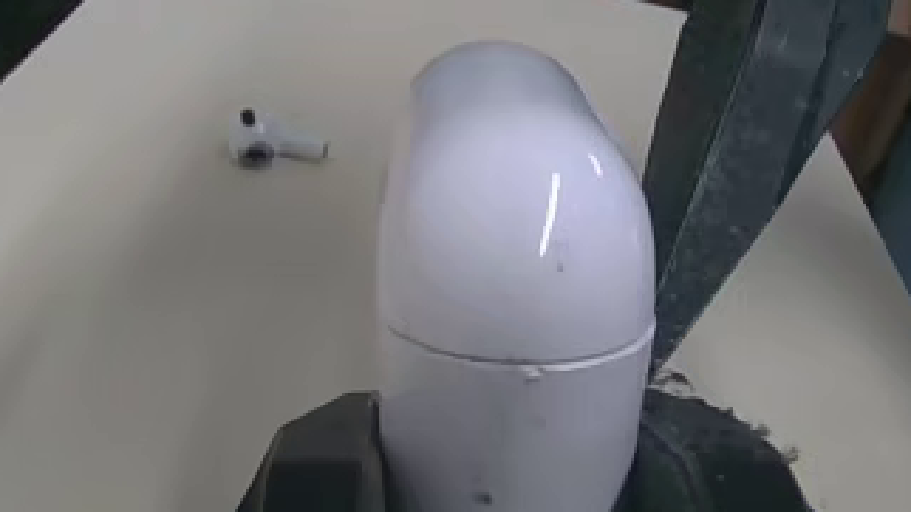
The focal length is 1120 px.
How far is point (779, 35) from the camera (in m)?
0.102
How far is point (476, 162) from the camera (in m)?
0.076
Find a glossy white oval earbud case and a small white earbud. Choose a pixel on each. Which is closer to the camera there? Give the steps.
Glossy white oval earbud case: pixel (513, 227), depth ≈ 7.4 cm
Small white earbud: pixel (256, 142), depth ≈ 31.0 cm
Depths: 7.4 < 31.0
Closer: glossy white oval earbud case
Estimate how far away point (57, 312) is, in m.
0.233
